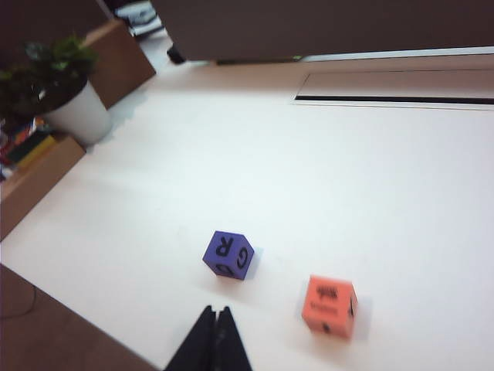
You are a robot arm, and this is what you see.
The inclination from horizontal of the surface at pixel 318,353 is 0 deg.
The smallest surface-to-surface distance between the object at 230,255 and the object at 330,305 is 11.1 centimetres.
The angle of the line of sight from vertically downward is 46 deg.
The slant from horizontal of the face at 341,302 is 2 deg.
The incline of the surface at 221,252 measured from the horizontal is 1 deg.
